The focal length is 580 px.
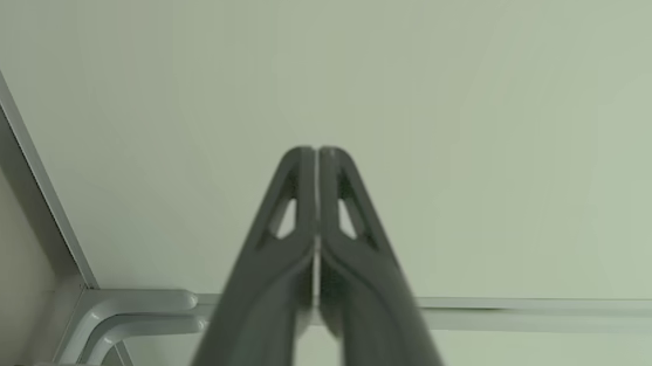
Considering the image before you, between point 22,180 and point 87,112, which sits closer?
point 87,112

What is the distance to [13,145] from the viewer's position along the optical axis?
814 mm

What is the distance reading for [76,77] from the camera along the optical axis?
2.149 feet

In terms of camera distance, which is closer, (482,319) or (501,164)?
(501,164)

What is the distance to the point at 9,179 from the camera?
80.7 cm

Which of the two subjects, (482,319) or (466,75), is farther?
(482,319)

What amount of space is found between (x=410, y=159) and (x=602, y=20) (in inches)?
10.40

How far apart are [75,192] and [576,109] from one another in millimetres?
656

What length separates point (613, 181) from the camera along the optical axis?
2.401ft

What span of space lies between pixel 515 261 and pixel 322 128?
35.9 cm

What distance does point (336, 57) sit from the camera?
0.63 m

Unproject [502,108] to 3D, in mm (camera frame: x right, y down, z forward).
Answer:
(205, -88, 664)

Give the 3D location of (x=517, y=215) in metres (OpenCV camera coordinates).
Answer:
(0.256, 0.042, 0.778)

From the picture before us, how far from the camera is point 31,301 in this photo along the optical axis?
2.856 ft

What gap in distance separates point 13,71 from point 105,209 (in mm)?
235

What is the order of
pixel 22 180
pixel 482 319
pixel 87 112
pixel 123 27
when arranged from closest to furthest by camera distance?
1. pixel 123 27
2. pixel 87 112
3. pixel 22 180
4. pixel 482 319

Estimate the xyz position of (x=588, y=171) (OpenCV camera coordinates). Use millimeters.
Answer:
(327, -16, 723)

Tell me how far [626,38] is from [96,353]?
88.4 cm

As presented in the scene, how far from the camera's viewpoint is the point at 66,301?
97.3cm

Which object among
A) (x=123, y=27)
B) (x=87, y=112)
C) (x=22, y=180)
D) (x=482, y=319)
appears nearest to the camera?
(x=123, y=27)

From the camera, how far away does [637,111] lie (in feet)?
2.16

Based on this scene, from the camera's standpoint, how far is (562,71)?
628mm

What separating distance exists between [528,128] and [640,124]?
128 millimetres
